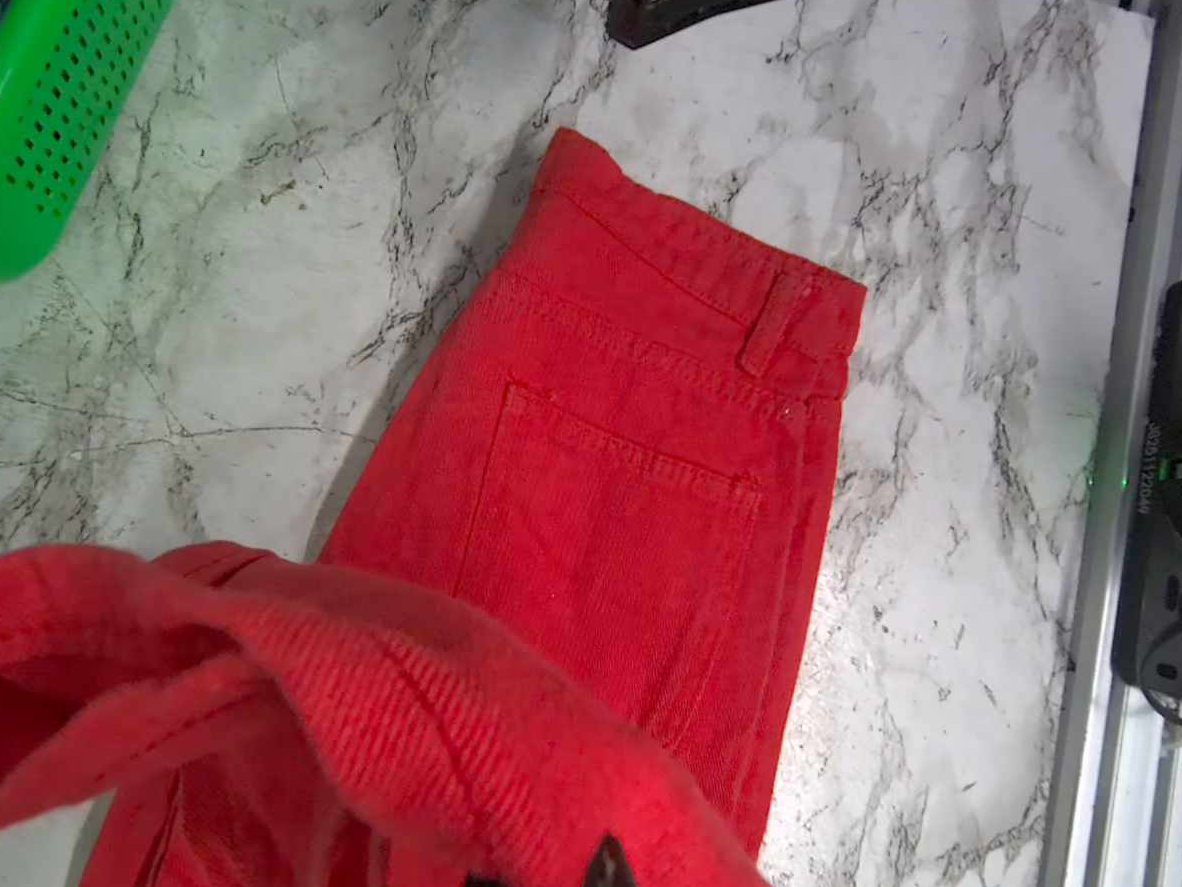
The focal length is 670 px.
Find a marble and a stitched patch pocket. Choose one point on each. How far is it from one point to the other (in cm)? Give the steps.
Marble: at (150, 398), depth ≈ 29.2 cm
Stitched patch pocket: at (604, 561), depth ≈ 29.1 cm
Gap in the image plane ≈ 20.8 cm
Depth gap = 29.2 − 29.1 = 0.1 cm
Distance = √(gap in the image plane² + depth gap²) = √(20.8² + 0.1²) = 20.8 cm
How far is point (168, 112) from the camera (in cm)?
30.5
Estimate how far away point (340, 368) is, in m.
0.303
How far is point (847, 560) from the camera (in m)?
0.317
